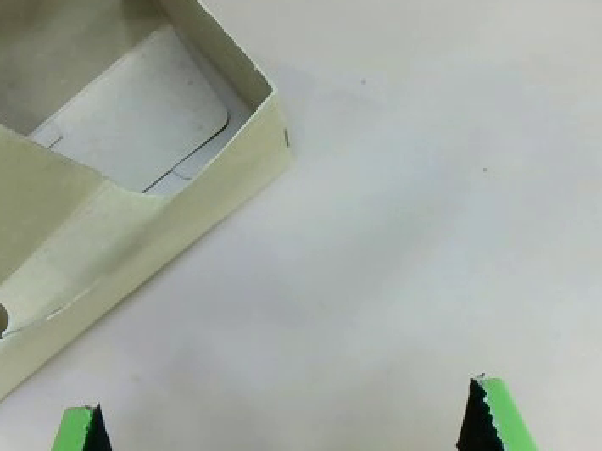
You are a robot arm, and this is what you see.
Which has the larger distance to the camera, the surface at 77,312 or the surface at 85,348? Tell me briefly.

The surface at 85,348, by depth.

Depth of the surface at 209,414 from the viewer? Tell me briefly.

23.6 centimeters from the camera.

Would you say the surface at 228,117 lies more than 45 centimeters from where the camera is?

No

